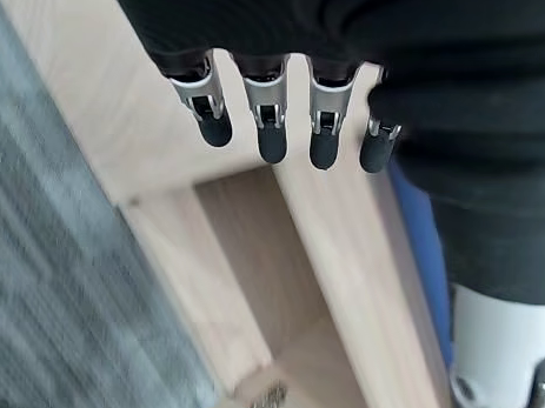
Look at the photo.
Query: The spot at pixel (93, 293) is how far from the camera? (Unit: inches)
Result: approx. 23.9 inches
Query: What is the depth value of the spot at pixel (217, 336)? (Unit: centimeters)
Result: approx. 62.0 centimeters
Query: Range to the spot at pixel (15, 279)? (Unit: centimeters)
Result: approx. 55.3 centimeters
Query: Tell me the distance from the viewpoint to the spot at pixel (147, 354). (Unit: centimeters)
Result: approx. 64.1 centimeters
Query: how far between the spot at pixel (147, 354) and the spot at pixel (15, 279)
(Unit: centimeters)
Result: approx. 23.4 centimeters
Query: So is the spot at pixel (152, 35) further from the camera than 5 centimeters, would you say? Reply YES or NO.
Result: YES
